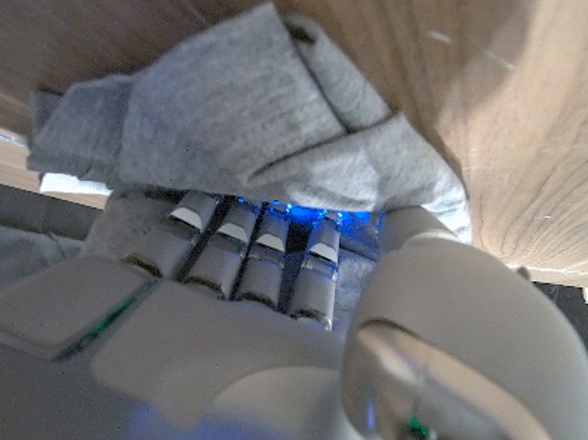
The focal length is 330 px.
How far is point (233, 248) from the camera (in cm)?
10.8
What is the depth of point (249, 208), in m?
0.124
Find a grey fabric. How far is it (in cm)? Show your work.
Pixel: (252, 117)
Edge pixels: (247, 195), (275, 9)
Apparent size = sqrt((275 - 247)^2 + (195 - 9)^2) = 188 px
Physical size ≈ 4.7 cm
Distance from the camera = focal length * physical size / apparent size = 330 * 4.7 / 188 = 8.2 cm
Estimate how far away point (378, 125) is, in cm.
8.8
